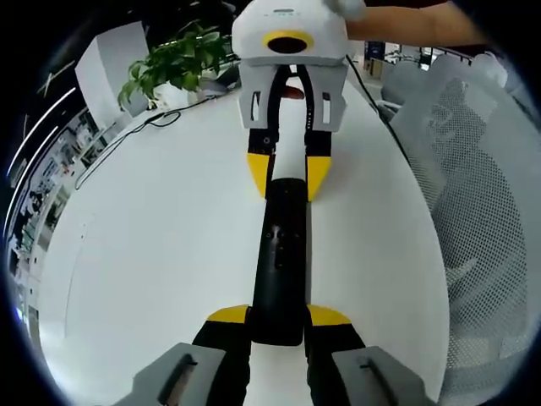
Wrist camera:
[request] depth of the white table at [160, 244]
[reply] 174 mm
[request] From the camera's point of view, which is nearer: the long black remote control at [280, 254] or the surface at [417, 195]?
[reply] the long black remote control at [280, 254]
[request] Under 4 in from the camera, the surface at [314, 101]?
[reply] no
